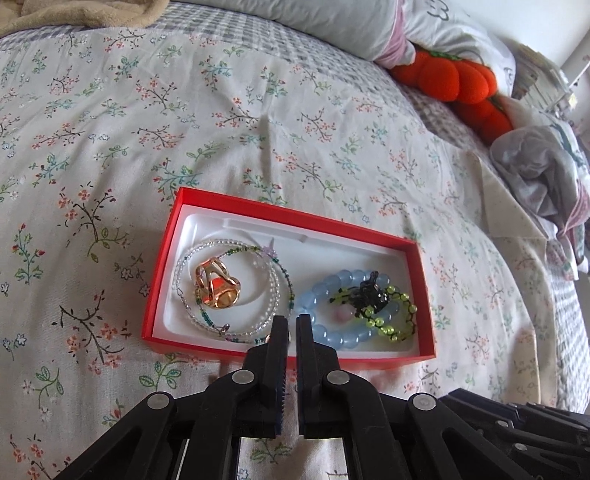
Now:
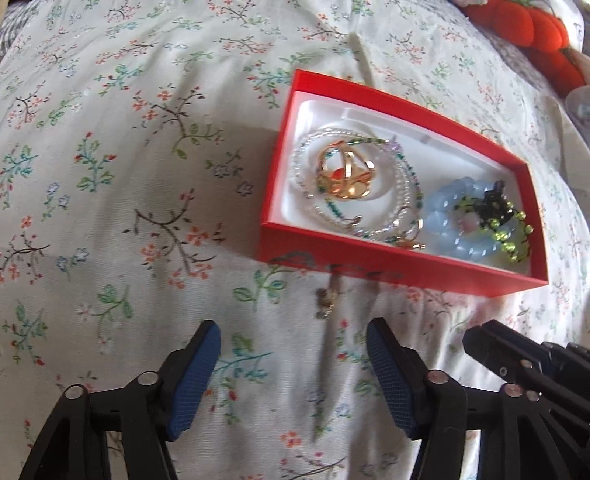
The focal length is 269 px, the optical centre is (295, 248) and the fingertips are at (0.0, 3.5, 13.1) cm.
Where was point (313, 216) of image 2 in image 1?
[191, 324]
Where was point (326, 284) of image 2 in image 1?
[216, 372]
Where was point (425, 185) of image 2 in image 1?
[298, 285]
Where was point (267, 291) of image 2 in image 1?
[166, 378]
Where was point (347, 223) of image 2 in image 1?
[218, 330]
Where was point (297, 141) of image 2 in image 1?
[181, 254]
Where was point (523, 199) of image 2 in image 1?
[411, 278]
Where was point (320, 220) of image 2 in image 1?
[196, 326]
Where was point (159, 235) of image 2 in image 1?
[79, 328]
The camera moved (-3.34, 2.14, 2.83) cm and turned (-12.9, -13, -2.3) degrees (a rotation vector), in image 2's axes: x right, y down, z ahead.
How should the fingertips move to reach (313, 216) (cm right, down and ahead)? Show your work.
In image 1: (191, 324)
Lens distortion: too large to triangulate
Depth by eye ≈ 11.9 cm
Right of the camera = (x − centre x) × depth ÷ focal length = (313 − 295) × 11.9 ÷ 269 = 0.8 cm
Down from the camera = (y − centre y) × depth ÷ focal length = (216 − 248) × 11.9 ÷ 269 = -1.4 cm
From the fingertips = (right, down, depth) − fingertips = (0.8, -1.4, 11.9) − (0.0, 3.5, 13.1) = (0.8, -4.9, -1.2) cm
Between the fingers? no
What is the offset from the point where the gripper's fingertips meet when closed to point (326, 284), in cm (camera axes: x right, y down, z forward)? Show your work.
In image 1: (216, 372)
Lens distortion: too large to triangulate
Depth by eye ≈ 15.1 cm
Right of the camera = (x − centre x) × depth ÷ focal length = (326 − 295) × 15.1 ÷ 269 = 1.7 cm
Down from the camera = (y − centre y) × depth ÷ focal length = (284 − 248) × 15.1 ÷ 269 = 2.0 cm
From the fingertips = (right, down, depth) − fingertips = (1.7, 2.0, 15.1) − (0.0, 3.5, 13.1) = (1.7, -1.5, 2.0) cm
Between the fingers? no
